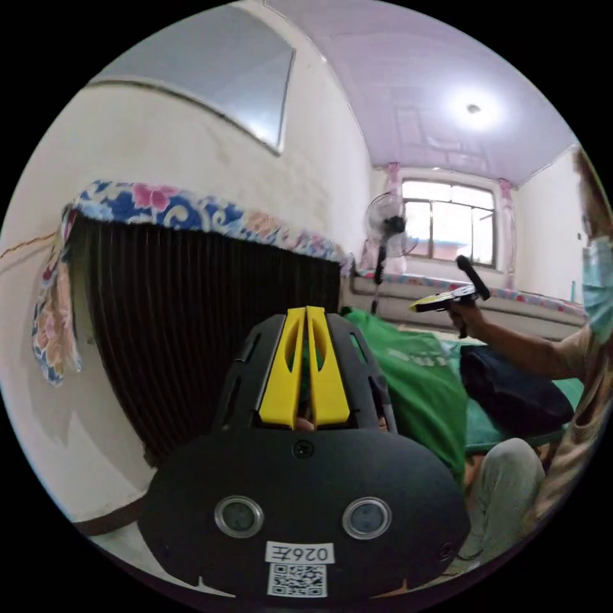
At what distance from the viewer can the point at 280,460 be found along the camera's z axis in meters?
0.04

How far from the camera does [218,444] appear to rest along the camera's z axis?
45 millimetres

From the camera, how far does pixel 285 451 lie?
0.05 meters

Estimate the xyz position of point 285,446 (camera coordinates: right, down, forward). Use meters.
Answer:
(-0.008, 0.042, 0.047)

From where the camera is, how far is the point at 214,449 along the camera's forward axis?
43mm

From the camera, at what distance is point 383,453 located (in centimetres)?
4.4

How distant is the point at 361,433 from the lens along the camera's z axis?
49 mm

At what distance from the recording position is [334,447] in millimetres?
47

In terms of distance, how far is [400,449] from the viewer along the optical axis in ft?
0.14

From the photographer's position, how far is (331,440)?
0.05 metres
